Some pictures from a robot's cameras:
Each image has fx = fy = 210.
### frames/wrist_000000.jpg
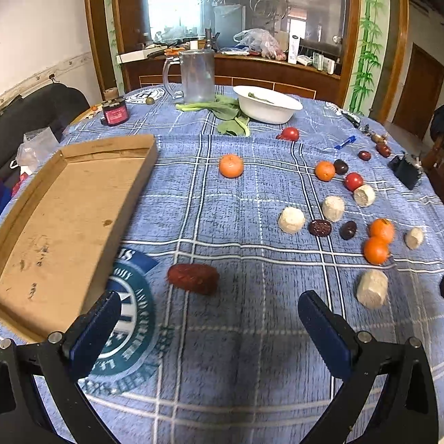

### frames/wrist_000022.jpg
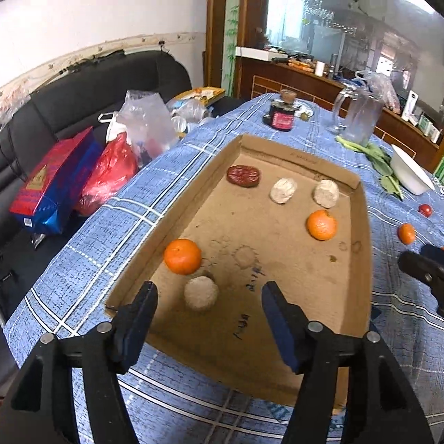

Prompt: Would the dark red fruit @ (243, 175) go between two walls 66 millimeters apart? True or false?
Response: True

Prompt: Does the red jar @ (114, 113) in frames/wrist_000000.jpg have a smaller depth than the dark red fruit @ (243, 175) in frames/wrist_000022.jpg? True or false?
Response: False

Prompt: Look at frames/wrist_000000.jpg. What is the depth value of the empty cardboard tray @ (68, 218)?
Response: Approx. 235 millimeters

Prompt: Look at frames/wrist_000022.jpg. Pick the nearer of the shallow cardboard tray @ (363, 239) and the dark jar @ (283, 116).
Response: The shallow cardboard tray

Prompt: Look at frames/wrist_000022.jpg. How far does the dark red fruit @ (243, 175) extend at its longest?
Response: Approx. 43 millimeters

